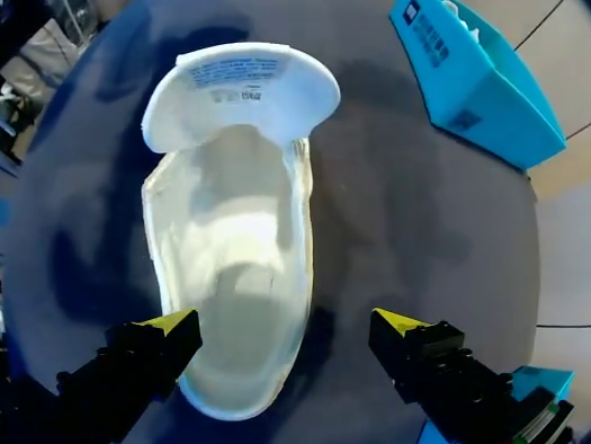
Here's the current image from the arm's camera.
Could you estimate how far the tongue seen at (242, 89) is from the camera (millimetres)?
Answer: Its depth is about 91 millimetres.
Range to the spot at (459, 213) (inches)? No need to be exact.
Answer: About 10 inches from the camera.
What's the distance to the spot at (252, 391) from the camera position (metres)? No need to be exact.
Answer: About 0.09 metres from the camera.
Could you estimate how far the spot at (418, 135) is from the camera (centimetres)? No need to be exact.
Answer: It's roughly 28 centimetres from the lens.
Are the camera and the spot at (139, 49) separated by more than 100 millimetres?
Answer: yes
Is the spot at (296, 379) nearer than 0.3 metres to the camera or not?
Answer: yes
